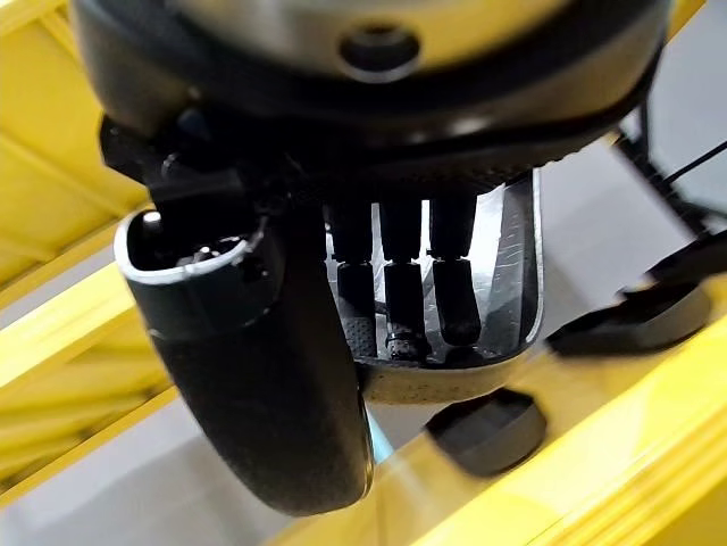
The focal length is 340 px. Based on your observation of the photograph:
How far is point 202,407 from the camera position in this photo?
6.1 cm

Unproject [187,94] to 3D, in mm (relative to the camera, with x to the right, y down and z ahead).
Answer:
(-24, -27, 48)

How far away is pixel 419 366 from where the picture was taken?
0.09 meters

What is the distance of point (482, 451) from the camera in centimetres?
38.3

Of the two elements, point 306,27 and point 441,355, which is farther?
point 441,355

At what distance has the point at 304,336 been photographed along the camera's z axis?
6.0 cm

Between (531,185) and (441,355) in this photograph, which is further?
(531,185)

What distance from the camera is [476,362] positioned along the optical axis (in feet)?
0.31

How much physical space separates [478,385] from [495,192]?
0.10 m

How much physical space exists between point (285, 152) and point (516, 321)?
8.6 cm

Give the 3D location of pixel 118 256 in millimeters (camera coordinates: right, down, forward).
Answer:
(-37, -5, 52)

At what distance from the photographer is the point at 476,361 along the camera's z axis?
0.311 ft

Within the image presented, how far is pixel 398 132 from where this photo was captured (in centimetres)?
5.2

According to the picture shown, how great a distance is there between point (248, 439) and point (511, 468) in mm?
401

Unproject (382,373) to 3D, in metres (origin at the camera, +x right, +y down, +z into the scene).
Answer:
(0.005, 0.021, 0.084)

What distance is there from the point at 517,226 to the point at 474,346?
0.06m

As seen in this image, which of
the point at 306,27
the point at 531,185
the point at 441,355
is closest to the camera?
the point at 306,27

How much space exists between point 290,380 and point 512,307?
8.1 cm

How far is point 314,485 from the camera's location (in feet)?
0.24

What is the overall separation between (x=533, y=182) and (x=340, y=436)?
12.5cm

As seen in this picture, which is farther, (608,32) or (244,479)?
(244,479)

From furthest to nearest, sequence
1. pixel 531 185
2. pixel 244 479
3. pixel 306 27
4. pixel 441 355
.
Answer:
pixel 531 185 → pixel 441 355 → pixel 244 479 → pixel 306 27

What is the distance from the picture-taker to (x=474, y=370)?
92 mm
